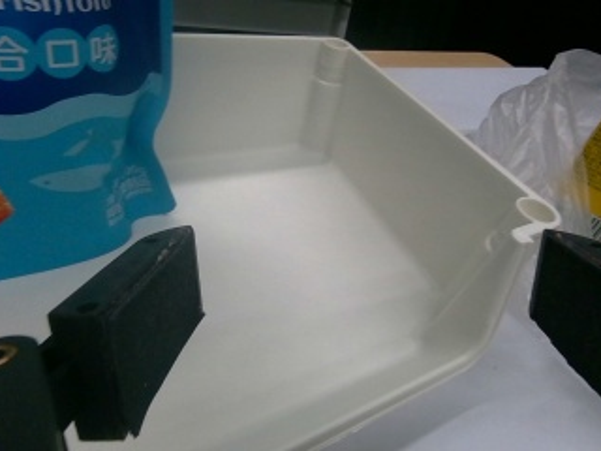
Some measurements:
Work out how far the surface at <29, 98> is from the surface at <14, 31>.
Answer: 2.2 cm.
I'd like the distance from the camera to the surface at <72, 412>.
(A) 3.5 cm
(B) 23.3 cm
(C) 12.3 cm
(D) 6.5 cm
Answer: D
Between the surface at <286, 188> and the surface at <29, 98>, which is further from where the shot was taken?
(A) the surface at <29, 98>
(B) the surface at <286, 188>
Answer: B
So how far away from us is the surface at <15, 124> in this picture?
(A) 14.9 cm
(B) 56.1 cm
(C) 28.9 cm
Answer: A
